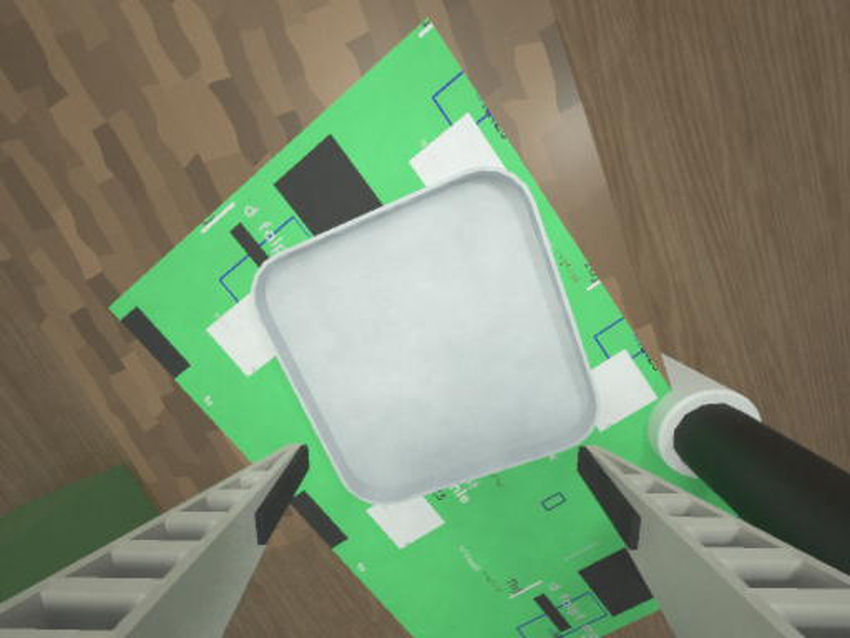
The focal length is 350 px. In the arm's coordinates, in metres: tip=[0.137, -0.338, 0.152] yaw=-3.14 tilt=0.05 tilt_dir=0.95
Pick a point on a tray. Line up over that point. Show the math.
Tray: at (430, 339)
Spot straight below the gripper: (443, 323)
Offset right in the image ≈ -0.011 m
Offset up in the image ≈ -0.016 m
Image right, in the arm's axes = (cos(yaw), sin(yaw)) = (cos(-3.14), sin(-3.14)) = (-1.000, -0.002)
Image up, in the arm's axes = (-sin(yaw), cos(yaw)) = (0.002, -1.000)
Move = offset right · image right + offset up · image up = -0.011 · (-1.000, -0.002) + (-0.016) · (0.002, -1.000) = (0.011, 0.016) m
Target = tip + move = (0.137, -0.338) + (0.011, 0.016) = (0.148, -0.322) m
Length of the move = √(0.011² + 0.016²) = 0.019 m
Lined up to begin with (within 0.02 m)? 0.019 < 0.02, so yes
